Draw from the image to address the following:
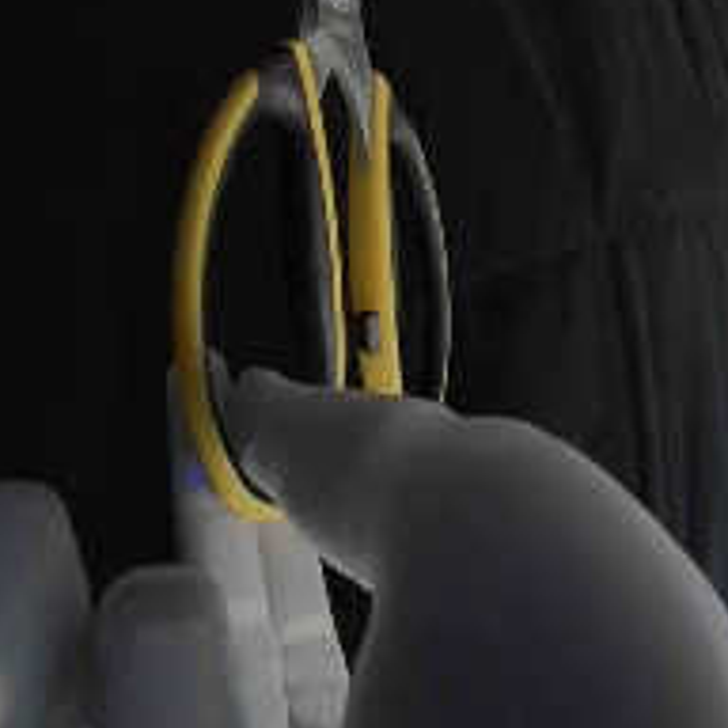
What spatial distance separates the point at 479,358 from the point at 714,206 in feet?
3.133

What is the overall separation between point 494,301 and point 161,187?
39.9 cm

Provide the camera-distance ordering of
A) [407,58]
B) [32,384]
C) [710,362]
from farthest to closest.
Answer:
1. [710,362]
2. [407,58]
3. [32,384]

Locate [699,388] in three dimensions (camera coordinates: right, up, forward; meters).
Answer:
(0.744, -0.004, 1.008)

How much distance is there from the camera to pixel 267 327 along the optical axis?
0.431 meters

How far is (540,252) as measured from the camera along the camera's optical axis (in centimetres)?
69.0

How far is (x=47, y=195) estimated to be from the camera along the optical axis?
1.166 feet

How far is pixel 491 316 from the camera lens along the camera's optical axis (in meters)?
0.628

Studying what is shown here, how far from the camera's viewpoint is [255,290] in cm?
42.9

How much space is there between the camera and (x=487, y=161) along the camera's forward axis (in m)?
0.640

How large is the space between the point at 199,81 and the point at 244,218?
0.114 m

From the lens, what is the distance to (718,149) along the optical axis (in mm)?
1178

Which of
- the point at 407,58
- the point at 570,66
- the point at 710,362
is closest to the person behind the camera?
the point at 407,58

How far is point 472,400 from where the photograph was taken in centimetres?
60.1

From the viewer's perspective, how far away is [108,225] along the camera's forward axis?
1.248ft

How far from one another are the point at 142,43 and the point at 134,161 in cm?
9.0

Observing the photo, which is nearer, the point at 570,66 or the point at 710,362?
the point at 570,66

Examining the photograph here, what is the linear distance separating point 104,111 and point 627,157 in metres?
0.829

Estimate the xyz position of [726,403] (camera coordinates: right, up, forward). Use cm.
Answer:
(91.4, -2.8, 111.6)

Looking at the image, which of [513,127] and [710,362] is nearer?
[513,127]

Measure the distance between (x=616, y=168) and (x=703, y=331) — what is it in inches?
17.38

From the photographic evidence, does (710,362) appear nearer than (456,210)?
No

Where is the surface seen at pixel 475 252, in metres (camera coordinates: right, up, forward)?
(0.133, 0.111, 0.619)
